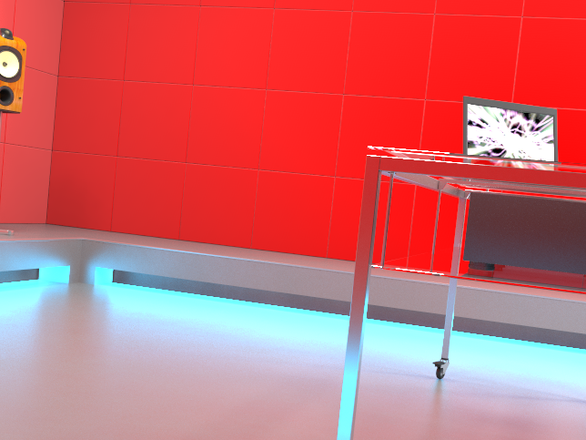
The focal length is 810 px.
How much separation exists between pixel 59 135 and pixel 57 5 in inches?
33.5

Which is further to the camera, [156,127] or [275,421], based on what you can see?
[156,127]

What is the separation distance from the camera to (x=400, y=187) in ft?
15.8

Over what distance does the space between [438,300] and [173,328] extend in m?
1.35

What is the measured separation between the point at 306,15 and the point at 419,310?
80.9 inches

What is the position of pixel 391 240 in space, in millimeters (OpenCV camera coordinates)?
(593, 126, 4829)

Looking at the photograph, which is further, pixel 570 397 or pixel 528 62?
pixel 528 62

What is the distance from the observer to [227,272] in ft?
14.1

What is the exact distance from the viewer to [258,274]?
13.9 feet

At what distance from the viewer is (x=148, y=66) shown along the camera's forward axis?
17.5 ft

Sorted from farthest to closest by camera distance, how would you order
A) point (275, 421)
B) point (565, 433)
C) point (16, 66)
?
1. point (16, 66)
2. point (565, 433)
3. point (275, 421)

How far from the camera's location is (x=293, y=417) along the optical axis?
7.10 feet

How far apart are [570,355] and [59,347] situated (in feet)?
7.50

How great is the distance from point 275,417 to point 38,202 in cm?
376

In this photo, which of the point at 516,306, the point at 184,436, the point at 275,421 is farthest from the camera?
the point at 516,306

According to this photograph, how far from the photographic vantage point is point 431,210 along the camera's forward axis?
15.6 ft

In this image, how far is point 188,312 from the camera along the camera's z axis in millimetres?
3871

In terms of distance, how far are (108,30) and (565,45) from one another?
2.90 metres

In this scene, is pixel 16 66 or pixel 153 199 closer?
pixel 16 66

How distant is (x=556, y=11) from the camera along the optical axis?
14.9 ft

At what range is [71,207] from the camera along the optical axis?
5.50 m

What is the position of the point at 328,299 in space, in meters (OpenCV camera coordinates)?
(0.19, 0.43, 4.33)

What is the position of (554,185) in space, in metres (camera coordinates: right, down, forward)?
(0.43, -0.06, 1.31)
